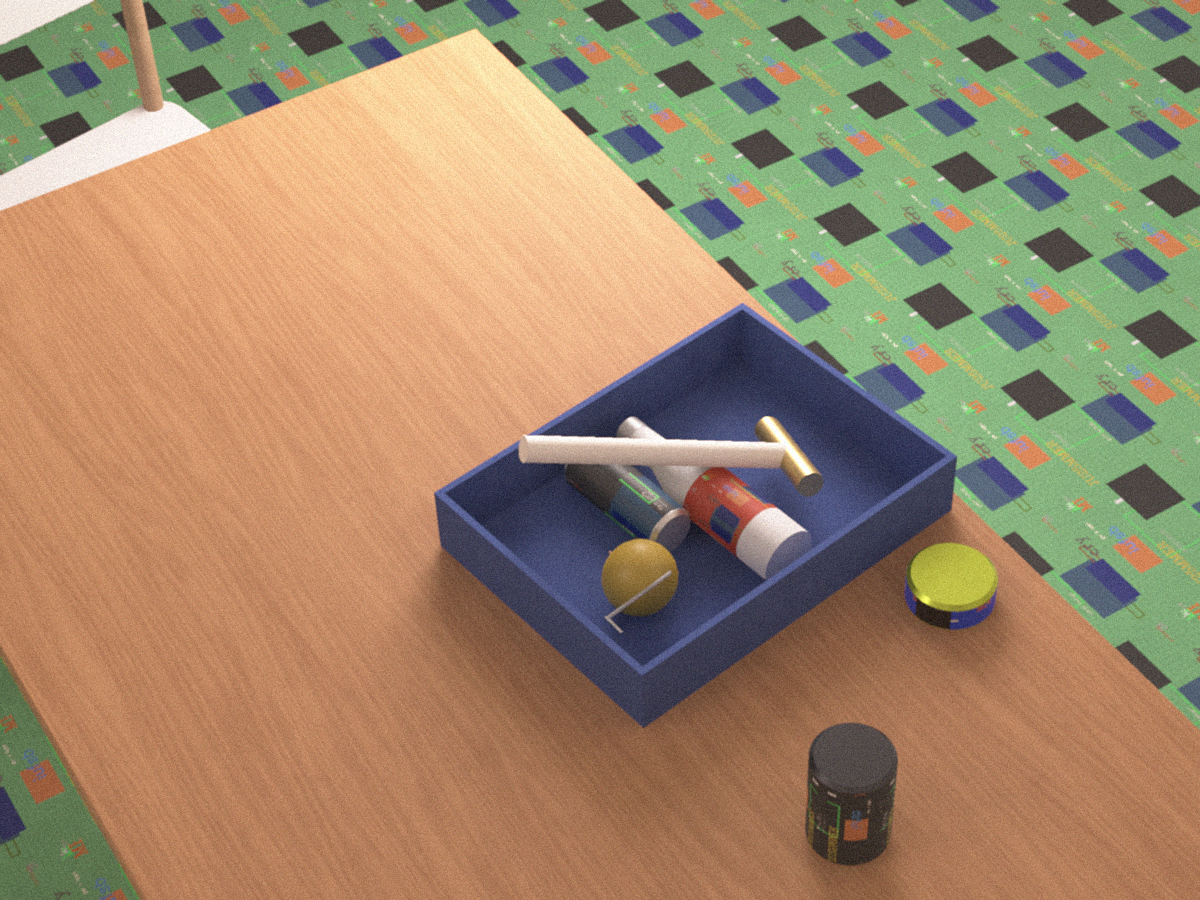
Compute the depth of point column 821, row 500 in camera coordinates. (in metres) The depth is 2.3 meters.
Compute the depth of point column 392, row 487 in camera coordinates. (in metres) The depth is 2.3 meters.
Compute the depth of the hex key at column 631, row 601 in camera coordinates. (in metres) The depth is 2.1 meters.
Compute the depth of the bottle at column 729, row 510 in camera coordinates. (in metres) The depth is 2.2 meters.
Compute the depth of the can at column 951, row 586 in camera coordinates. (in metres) The depth is 2.1 meters.
